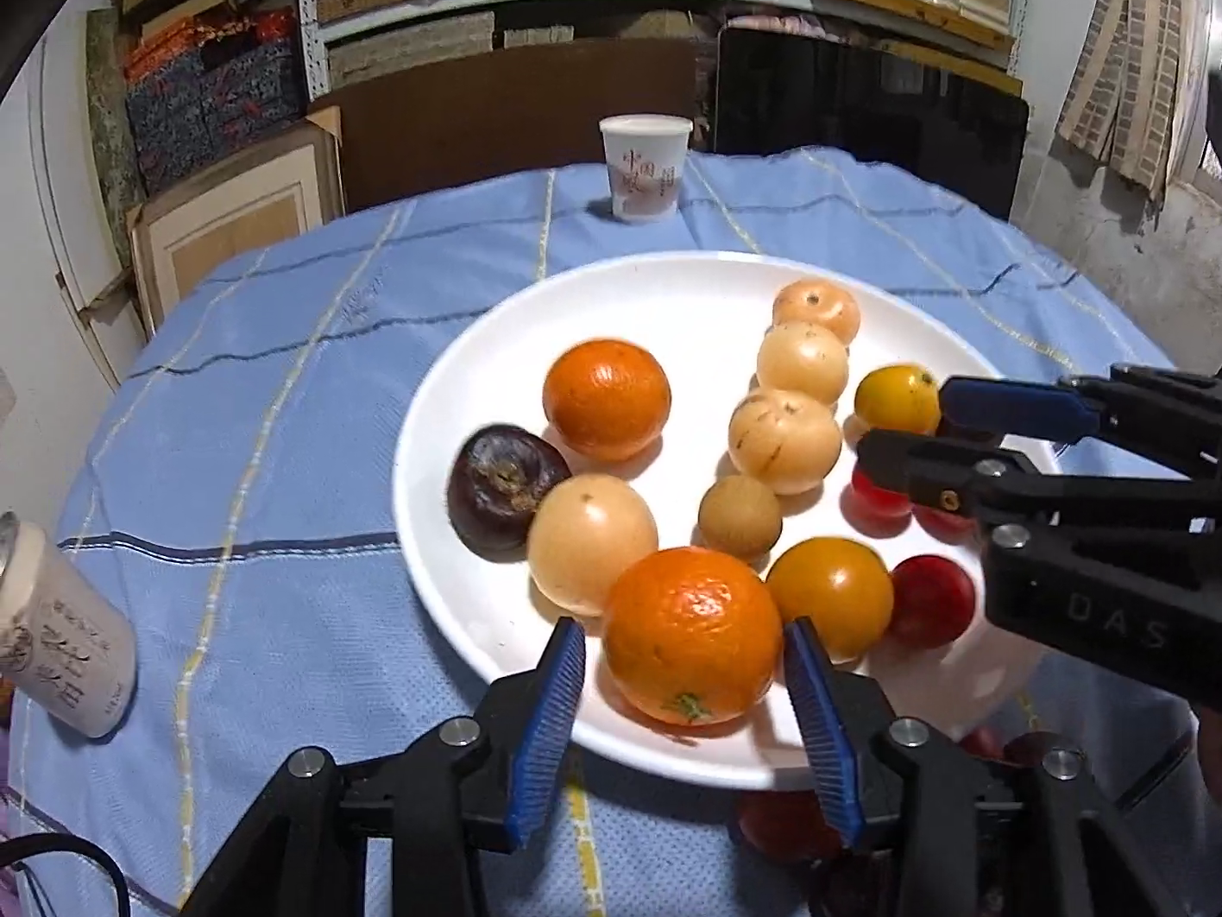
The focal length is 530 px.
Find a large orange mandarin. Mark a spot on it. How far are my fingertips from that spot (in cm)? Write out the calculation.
Where the fingertips would meet: at (682, 639), depth ≈ 13.1 cm
Large orange mandarin: at (692, 627), depth ≈ 11.3 cm
Forward = object depth - fingertip depth = 11.3 - 13.1 = -1.8 cm
Right of the fingertips ≈ 0.2 cm
Down from the fingertips ≈ -0.7 cm
Straight-line distance = sqrt(forward^2 + right^2 + down^2) = sqrt((-1.8)^2 + 0.2^2 + (-0.7)^2) = 1.9 cm
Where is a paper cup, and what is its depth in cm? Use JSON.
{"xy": [645, 148], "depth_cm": 33.1}
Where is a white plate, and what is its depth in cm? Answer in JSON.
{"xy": [697, 312], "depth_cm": 26.3}
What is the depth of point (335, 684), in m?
0.145
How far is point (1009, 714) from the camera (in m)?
0.151
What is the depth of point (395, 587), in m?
0.172
